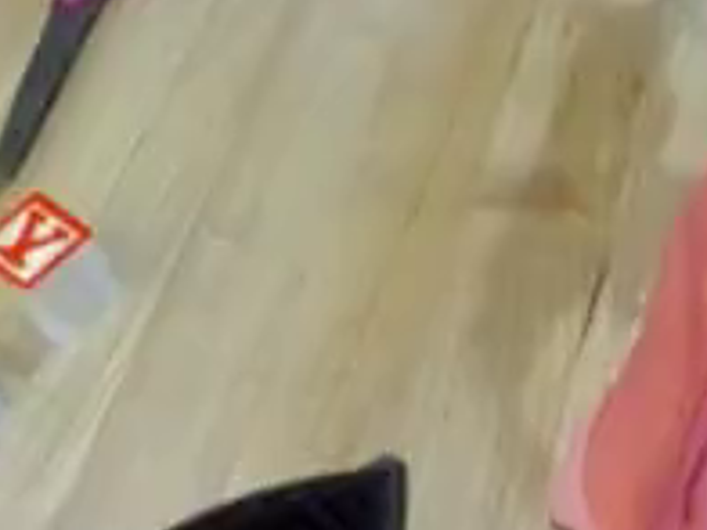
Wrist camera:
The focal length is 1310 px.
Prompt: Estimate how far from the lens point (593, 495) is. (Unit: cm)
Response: Roughly 33.3 centimeters.

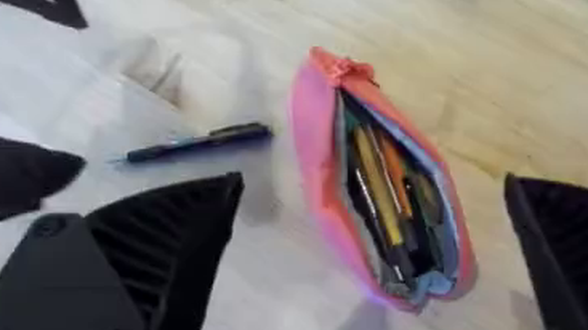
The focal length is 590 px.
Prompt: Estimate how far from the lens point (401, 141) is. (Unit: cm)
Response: Roughly 43.4 centimeters.

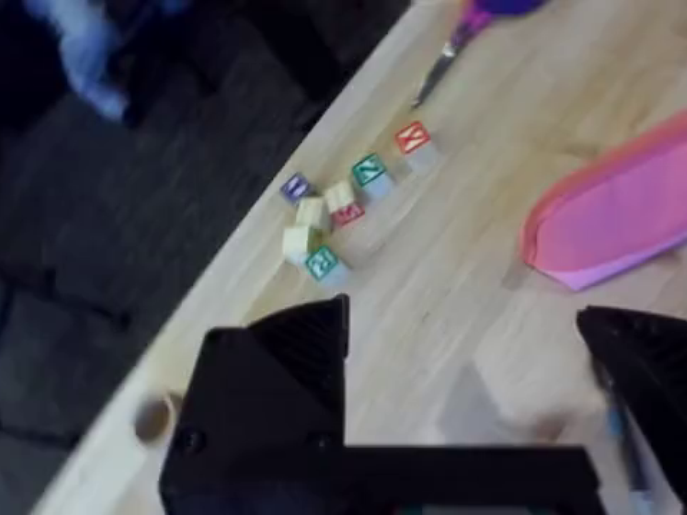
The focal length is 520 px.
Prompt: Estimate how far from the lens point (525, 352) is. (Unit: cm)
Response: Roughly 43.6 centimeters.

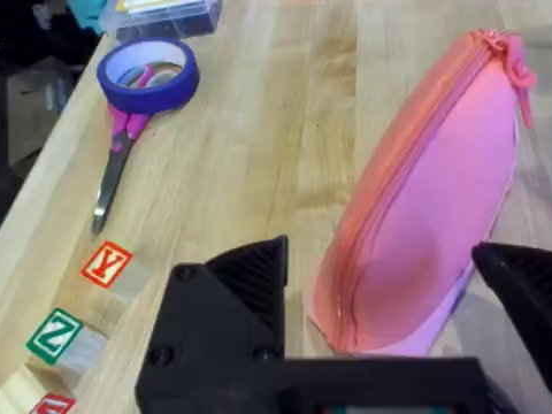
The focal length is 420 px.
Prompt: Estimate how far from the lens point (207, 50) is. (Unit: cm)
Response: Roughly 47.3 centimeters.

